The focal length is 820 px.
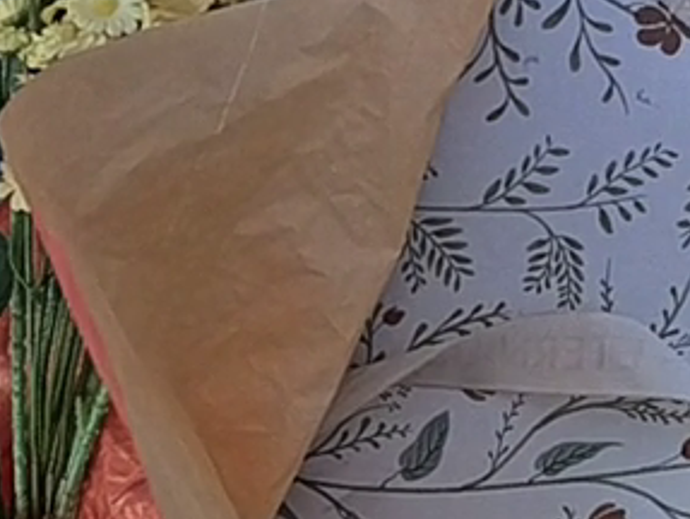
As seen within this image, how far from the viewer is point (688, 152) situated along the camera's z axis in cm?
21.2

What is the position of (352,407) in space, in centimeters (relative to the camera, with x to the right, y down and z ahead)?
(0.2, 4.5, 24.7)

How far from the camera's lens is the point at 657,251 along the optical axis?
0.21 metres

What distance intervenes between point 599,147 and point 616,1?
4.5 cm

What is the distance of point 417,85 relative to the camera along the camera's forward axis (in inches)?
8.33

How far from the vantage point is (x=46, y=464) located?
0.924 feet

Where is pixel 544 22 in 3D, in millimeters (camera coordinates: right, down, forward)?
(61, -71, 235)

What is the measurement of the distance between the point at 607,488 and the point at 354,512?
0.254 feet

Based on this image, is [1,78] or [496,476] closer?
[496,476]

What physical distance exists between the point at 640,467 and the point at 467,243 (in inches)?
3.22

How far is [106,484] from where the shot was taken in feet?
0.91

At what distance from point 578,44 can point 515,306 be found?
3.12 inches

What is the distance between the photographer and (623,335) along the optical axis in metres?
0.21

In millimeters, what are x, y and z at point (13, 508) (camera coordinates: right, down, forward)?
(-127, 98, 289)

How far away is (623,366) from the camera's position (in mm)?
206

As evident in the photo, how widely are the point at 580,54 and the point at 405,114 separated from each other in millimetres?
61

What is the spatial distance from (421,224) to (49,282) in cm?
12.9

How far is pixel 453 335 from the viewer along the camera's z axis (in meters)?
0.24

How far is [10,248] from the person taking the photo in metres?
0.27
